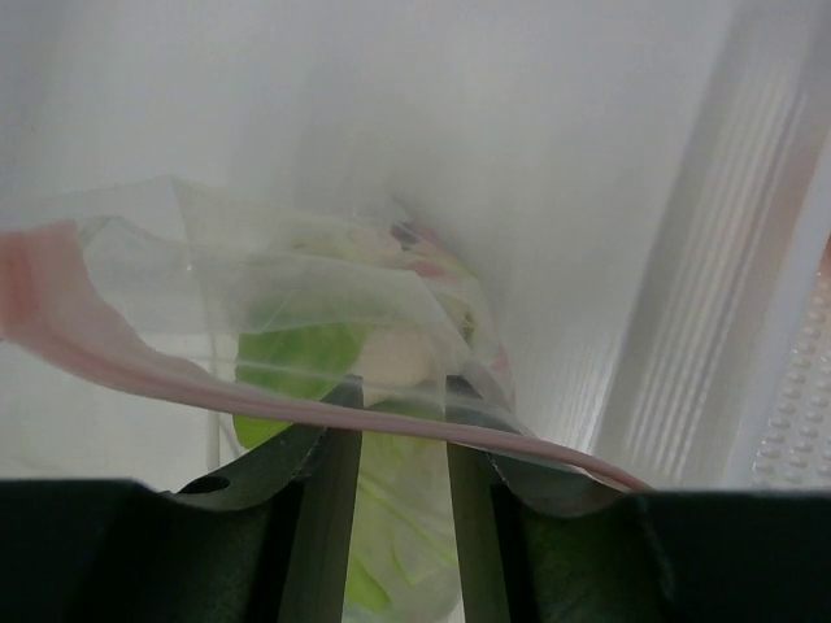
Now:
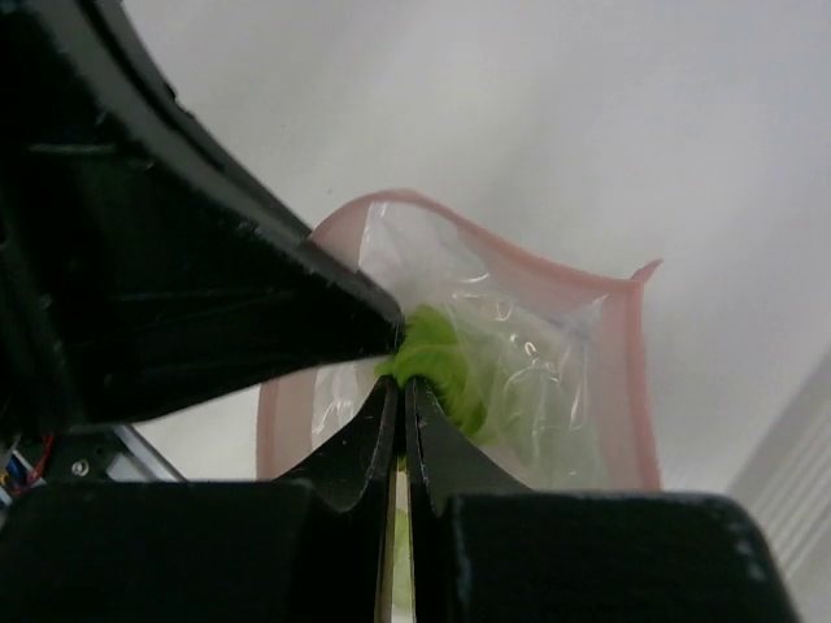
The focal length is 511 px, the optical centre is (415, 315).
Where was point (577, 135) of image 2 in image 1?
[359, 42]
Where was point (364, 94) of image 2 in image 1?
[113, 66]
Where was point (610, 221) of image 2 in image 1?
[422, 126]
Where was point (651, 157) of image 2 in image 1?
[443, 43]
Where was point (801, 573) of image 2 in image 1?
[703, 421]
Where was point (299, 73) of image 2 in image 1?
[29, 62]
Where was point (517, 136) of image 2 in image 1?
[296, 64]
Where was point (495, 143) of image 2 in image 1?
[275, 78]
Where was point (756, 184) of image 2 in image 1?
[556, 40]
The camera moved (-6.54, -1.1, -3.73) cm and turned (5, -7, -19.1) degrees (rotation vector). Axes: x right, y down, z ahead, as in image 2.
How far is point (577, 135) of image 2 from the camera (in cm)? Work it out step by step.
Same point in image 1: (359, 42)
Lens distortion: small
With the camera's turn undone = (359, 42) rotated by (-5, 7, 19.1) degrees = (503, 102)
Disparity in x = 503 - 577 = -74 px
Pixels from centre = 503 - 415 = 88 px
Depth = (focal length * move right - pixels from centre * move ahead) / disparity = (511 * (-6.54) - 88 * (-3.73)) / (-74) = (-3341.94 - (-328.24)) / (-74) = -3013.7 / (-74) = 40.7 cm
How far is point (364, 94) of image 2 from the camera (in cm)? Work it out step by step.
Same point in image 1: (113, 66)
Lens distortion: small
With the camera's turn undone = (113, 66) rotated by (-5, 7, 19.1) degrees = (281, 63)
Disparity in x = 281 - 364 = -83 px
Pixels from centre = 281 - 415 = -134 px
Depth = (focal length * move right - pixels from centre * move ahead) / disparity = (511 * (-6.54) - (-134) * (-3.73)) / (-83) = (-3341.94 - 499.82) / (-83) = -3841.76 / (-83) = 46.3 cm
